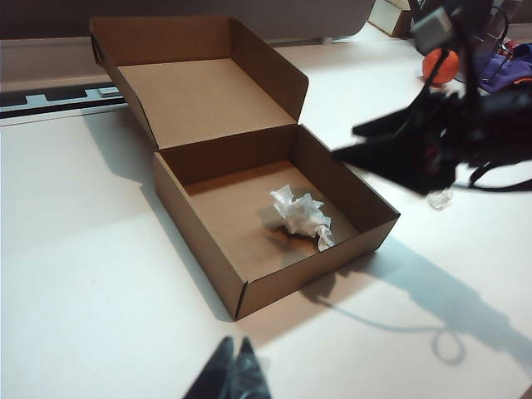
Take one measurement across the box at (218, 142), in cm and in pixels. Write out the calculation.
Actual size ≈ 22.2 cm
Opposite edges: (155, 181), (305, 91)
Apparent size = sqrt((305 - 155)^2 + (181 - 91)^2) = 175 px
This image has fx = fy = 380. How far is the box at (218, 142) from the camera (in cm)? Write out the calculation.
Depth = focal length * actual size / apparent size = 380 * 22.2 / 175 = 48.2 cm
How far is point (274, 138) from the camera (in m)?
0.496
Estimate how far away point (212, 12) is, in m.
0.661
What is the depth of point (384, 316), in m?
0.390
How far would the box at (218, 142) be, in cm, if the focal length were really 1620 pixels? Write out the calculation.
Depth = focal length * actual size / apparent size = 1620 * 22.2 / 175 = 205.5 cm
